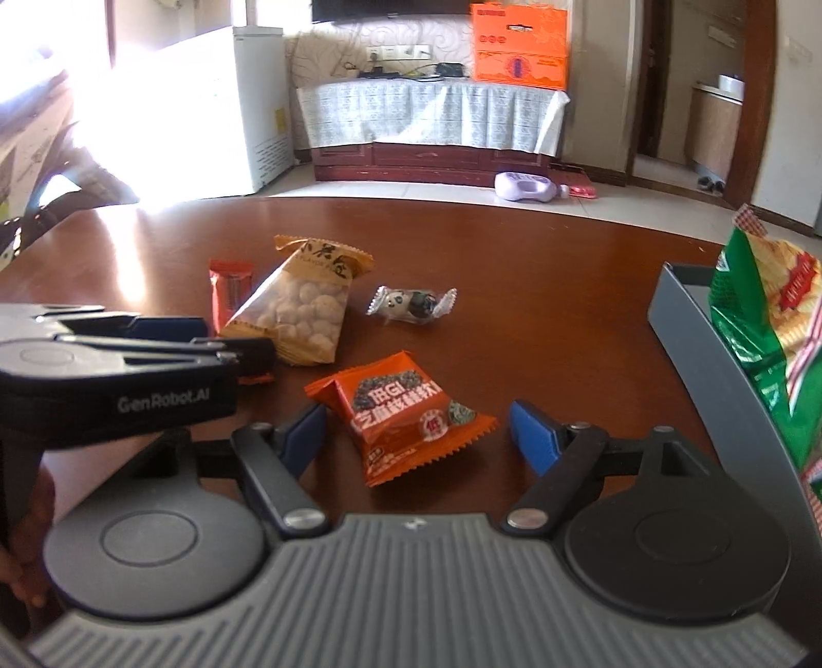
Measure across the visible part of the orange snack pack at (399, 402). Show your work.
True size ~ 4.2 cm
Edges: (381, 359), (426, 463)
Size in pixels = sqrt((426 - 381)**2 + (463 - 359)**2) = 113 px
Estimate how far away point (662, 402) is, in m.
0.167
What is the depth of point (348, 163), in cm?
177.9
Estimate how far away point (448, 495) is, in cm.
13.6
